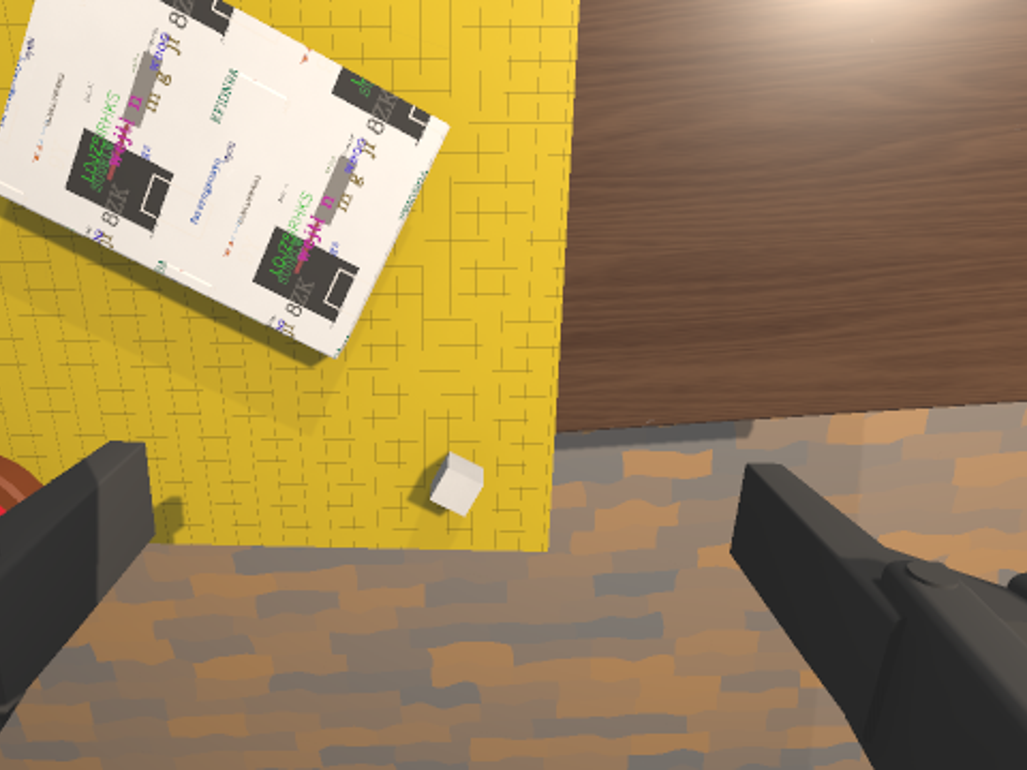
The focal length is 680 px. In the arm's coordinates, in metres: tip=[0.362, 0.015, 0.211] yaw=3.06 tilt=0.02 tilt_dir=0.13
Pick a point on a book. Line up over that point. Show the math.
Book: pixel (215, 155)
Going straight down, the gripper lands at: (466, 256)
Offset right in the picture ≈ -0.123 m
Offset up in the picture ≈ 0.048 m
Picture right, in the arm's axes = (cos(yaw), sin(yaw)) = (cos(3.06), sin(3.06)) = (-0.997, 0.082)
Picture up, in the arm's axes = (-sin(yaw), cos(yaw)) = (-0.082, -0.997)
Move = offset right × picture right + offset up × picture up = -0.123 × (-0.997, 0.082) + 0.048 × (-0.082, -0.997) = (0.119, -0.058) m
New position = tip + move = (0.362, 0.015) + (0.119, -0.058) = (0.481, -0.043) m
Distance to move = √(0.119² + (-0.058)²) = 0.132 m
Lined up to begin with (within 0.02 m)? 0.132 ≥ 0.02, so no
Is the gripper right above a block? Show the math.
Block: pixel (456, 484)
Going straight down, the gripper lands at: (466, 256)
Offset right in the picture ≈ 0.000 m
Offset up in the picture ≈ -0.126 m
Picture right, in the arm's axes = (cos(yaw), sin(yaw)) = (cos(3.06), sin(3.06)) = (-0.997, 0.082)
Picture up, in the arm's axes = (-sin(yaw), cos(yaw)) = (-0.082, -0.997)
Move = offset right × picture right + offset up × picture up = 0.000 × (-0.997, 0.082) + (-0.126) × (-0.082, -0.997) = (0.010, 0.126) m
New position = tip + move = (0.362, 0.015) + (0.010, 0.126) = (0.372, 0.141) m
Distance to move = √(0.010² + 0.126²) = 0.126 m
Lined up (within 0.02 m)? 0.126 ≥ 0.02, so no
